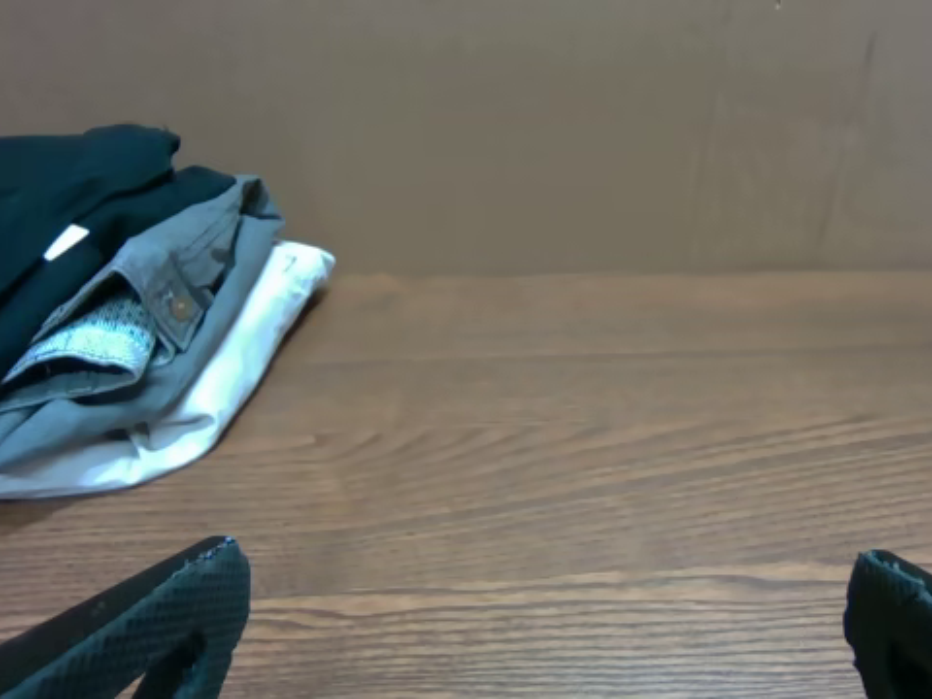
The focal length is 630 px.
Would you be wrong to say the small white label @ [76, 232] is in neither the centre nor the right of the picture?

No

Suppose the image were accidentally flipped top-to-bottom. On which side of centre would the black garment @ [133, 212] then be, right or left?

Left

